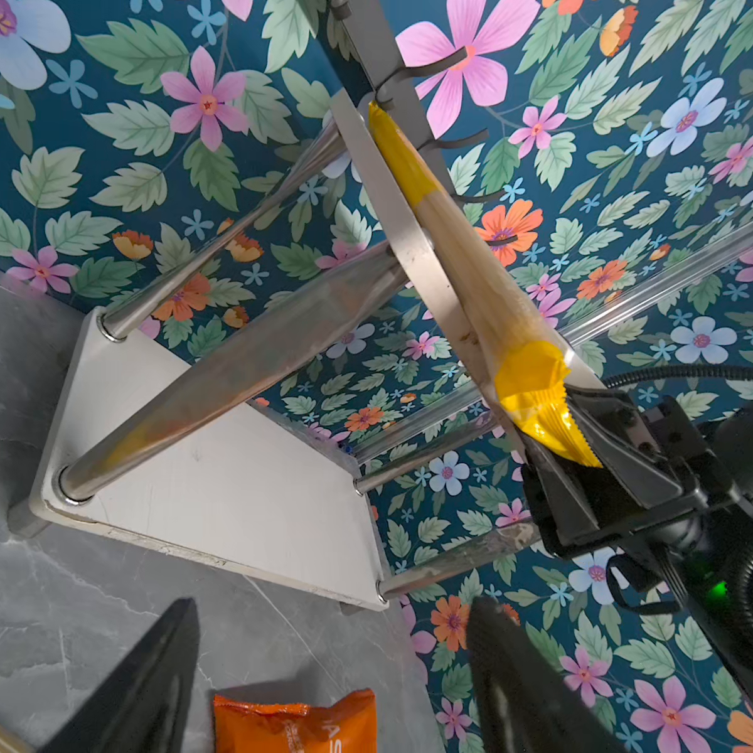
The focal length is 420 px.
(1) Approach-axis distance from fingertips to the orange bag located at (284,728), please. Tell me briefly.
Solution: Close to 5.8 inches.
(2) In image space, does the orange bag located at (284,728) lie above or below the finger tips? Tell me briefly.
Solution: The orange bag located at (284,728) appears below the finger tips in the picture.
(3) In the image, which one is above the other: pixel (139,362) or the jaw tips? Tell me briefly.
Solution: In the image, pixel (139,362) is above the jaw tips.
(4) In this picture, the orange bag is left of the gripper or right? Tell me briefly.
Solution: Left, judging by the image.
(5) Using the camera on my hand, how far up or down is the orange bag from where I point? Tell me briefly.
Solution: Offset is 14.1 inches down.
